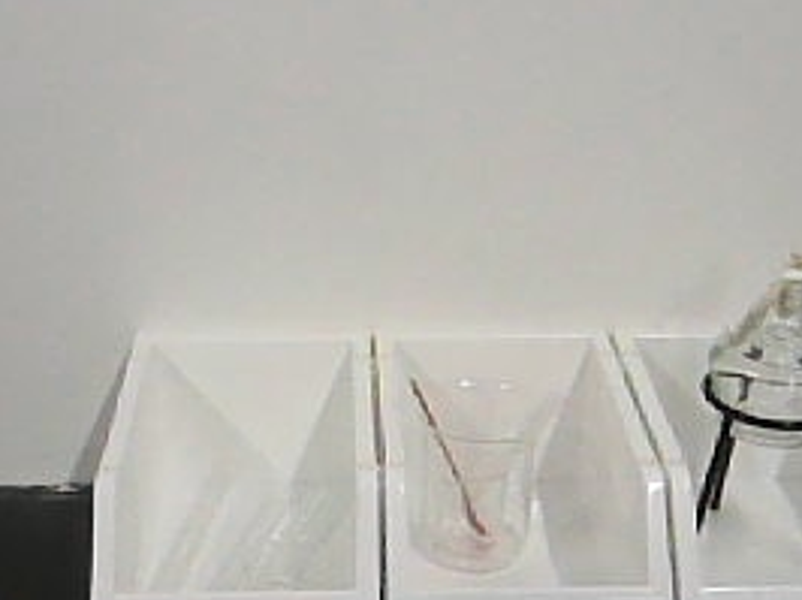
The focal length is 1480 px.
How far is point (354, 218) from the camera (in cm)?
94.9
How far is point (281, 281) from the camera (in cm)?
96.2
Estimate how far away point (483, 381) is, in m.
0.98
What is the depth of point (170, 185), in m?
0.93
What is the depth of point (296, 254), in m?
0.96
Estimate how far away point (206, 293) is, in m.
0.96
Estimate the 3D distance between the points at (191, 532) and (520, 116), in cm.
33.8
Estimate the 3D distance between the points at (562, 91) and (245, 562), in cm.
35.4
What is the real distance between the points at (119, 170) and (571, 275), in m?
0.30
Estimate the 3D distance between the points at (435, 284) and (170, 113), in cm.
20.3
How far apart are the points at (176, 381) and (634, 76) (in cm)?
35.1
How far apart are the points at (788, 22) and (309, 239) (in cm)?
32.4
